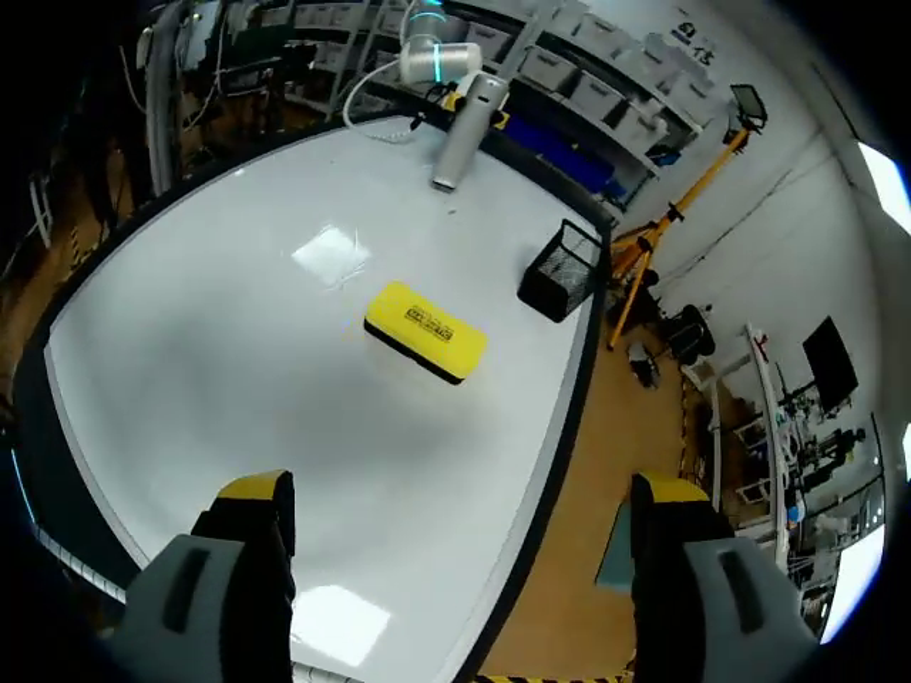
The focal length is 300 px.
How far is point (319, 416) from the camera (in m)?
0.215
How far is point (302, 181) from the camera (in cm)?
33.8
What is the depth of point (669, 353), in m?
2.093
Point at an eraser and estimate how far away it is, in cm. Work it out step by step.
Location: (424, 332)
Endpoints: (372, 300), (478, 365)
Span in the image = √((478 − 372)² + (365 − 300)²) = 124 px
Physical span ≈ 11.1 cm
Depth = focal length × physical span ÷ span in the image = 300 × 11.1 ÷ 124 = 26.9 cm
